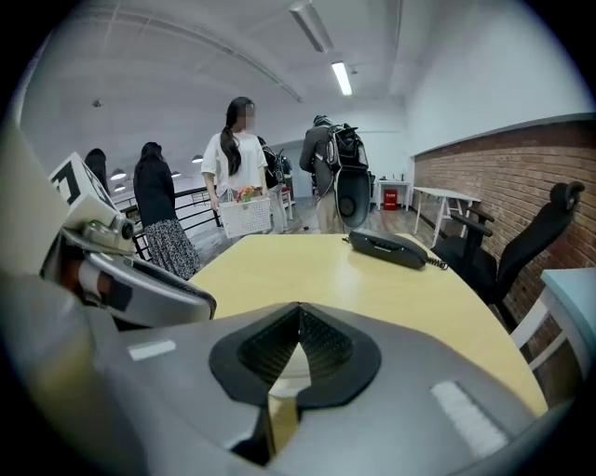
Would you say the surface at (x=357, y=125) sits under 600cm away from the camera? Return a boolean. true
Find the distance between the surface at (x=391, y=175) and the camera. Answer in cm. I'd say 337.5cm.
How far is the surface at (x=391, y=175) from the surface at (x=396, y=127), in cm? Estimated: 134.2cm.
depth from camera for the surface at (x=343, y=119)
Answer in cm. I'd say 325.3cm.
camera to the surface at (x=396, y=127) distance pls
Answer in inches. 110.2in from the camera.
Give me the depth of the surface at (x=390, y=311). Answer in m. Maybe 0.177m.
